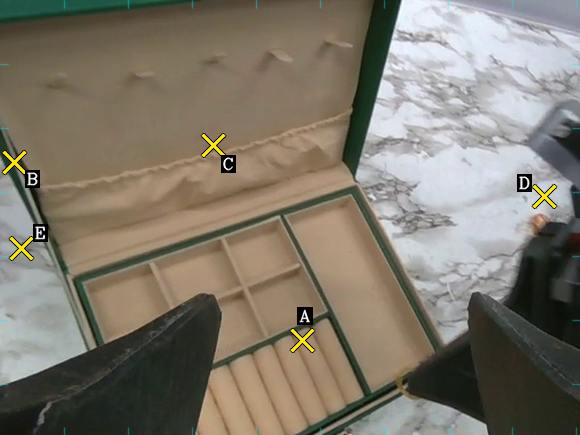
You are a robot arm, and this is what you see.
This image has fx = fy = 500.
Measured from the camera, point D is 53.3 centimetres away.
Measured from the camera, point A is 35.4 centimetres away.
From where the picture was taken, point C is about 34.3 centimetres away.
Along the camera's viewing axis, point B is 27.0 centimetres out.
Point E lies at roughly 40.2 centimetres from the camera.
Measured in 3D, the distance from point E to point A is 22.2 centimetres.
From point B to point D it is 50.0 centimetres.
